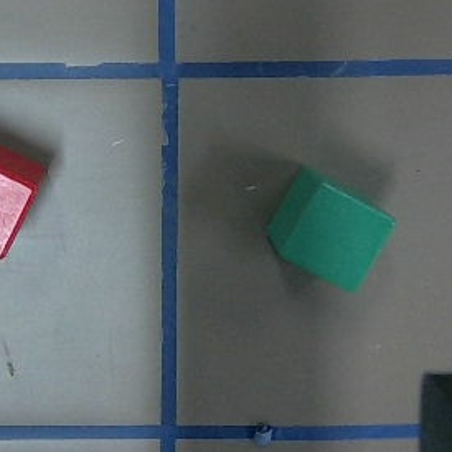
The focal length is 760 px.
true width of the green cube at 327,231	2.4 inches
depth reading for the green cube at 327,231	16.9 inches
